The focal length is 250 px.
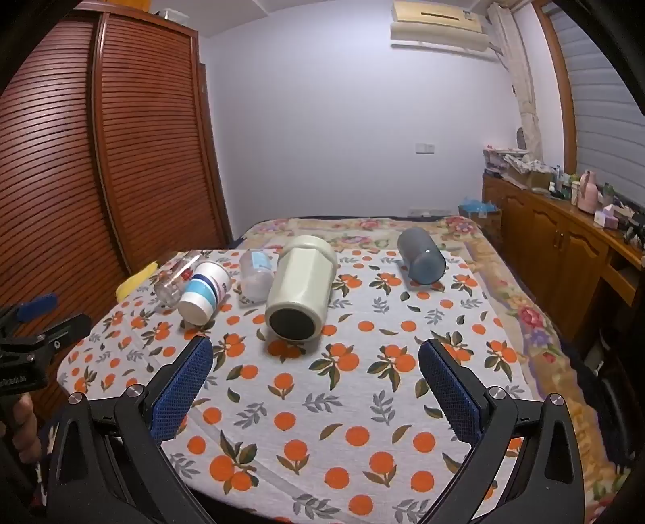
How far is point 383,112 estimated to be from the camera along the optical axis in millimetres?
1769

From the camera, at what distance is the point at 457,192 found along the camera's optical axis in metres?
1.980

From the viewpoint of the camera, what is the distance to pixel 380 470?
149 millimetres

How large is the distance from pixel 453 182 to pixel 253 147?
74.71 inches

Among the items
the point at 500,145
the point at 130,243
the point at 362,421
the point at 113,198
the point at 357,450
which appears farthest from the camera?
the point at 500,145

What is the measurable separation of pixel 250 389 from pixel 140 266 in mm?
894

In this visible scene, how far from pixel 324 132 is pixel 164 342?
2.111 metres

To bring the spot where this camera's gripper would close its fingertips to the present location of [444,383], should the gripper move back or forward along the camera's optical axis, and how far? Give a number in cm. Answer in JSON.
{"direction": "back", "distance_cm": 5.1}

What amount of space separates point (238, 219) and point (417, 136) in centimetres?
195.1

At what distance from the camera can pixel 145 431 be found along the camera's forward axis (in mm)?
45

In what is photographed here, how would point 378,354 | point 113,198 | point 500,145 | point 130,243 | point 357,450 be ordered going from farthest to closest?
point 500,145 > point 130,243 > point 113,198 > point 378,354 > point 357,450

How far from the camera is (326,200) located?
226.0cm

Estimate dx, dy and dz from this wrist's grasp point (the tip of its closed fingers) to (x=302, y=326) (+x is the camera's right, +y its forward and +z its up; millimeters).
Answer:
(-16, 151, -31)

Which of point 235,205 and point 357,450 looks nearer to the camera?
point 357,450

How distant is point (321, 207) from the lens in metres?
2.302

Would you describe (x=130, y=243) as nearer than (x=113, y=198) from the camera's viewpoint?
No

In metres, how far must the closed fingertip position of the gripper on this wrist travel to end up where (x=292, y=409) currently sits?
0.137

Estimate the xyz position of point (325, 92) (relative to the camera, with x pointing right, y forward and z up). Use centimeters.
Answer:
(8.4, 176.0, 151.2)

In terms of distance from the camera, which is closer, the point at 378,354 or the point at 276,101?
the point at 378,354

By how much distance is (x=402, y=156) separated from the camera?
1936 millimetres

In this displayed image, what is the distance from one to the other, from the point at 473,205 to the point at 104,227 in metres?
2.354

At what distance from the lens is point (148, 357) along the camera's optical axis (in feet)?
0.907

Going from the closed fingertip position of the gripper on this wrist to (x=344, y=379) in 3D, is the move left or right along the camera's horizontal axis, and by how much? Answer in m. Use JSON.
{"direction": "right", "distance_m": 0.029}

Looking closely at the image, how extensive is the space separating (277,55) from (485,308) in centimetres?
244.5

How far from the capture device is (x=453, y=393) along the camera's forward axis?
71mm

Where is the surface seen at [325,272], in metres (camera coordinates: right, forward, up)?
(0.012, 0.327, -0.007)

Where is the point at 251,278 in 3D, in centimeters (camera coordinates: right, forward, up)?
(-9.7, 36.8, -1.7)
